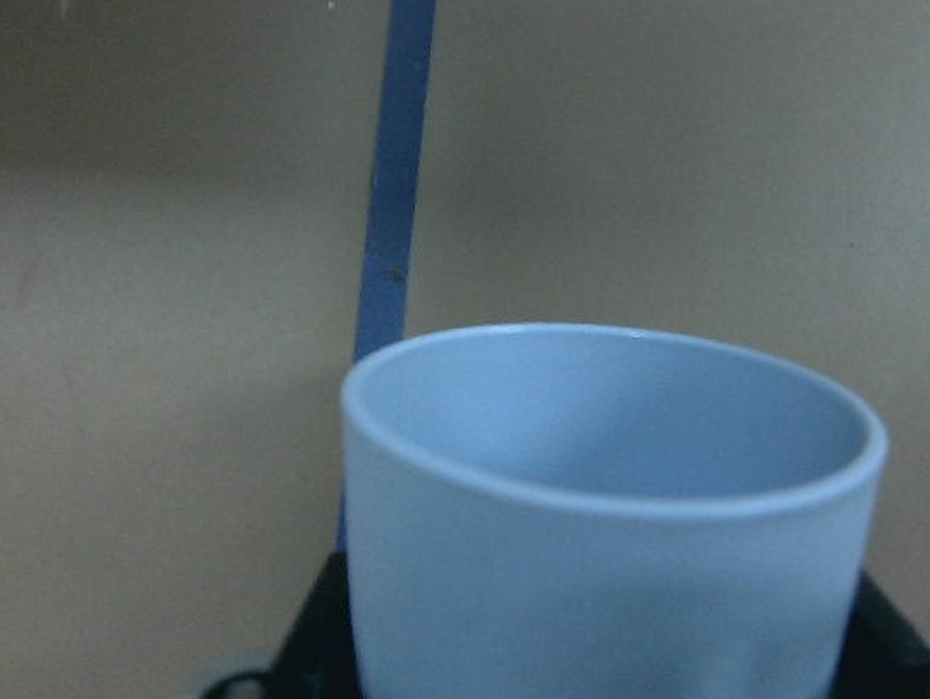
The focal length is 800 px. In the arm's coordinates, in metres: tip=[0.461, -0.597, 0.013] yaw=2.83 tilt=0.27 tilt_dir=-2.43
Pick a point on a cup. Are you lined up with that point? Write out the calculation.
Cup: pixel (605, 526)
Going straight down, the gripper lands at: (581, 575)
Error right in the image ~ -0.007 m, ignoring height (the point only appears right of the landing spot because of the viewpoint)
Error up in the image ~ 0.019 m
Image right, in the arm's axes = (cos(yaw), sin(yaw)) = (cos(2.83), sin(2.83)) = (-0.952, 0.307)
Image up, in the arm's axes = (-sin(yaw), cos(yaw)) = (-0.307, -0.952)
Move = error right * image right + error up * image up = -0.007 * (-0.952, 0.307) + 0.019 * (-0.307, -0.952) = (0.001, -0.020) m
Goal = tip + move = (0.461, -0.597) + (0.001, -0.020) = (0.462, -0.617) m
Length of the move = sqrt(0.001**2 + (-0.020)**2) = 0.02002 m
Lined up (within 0.02 m)? 0.02002 >= 0.02, so no
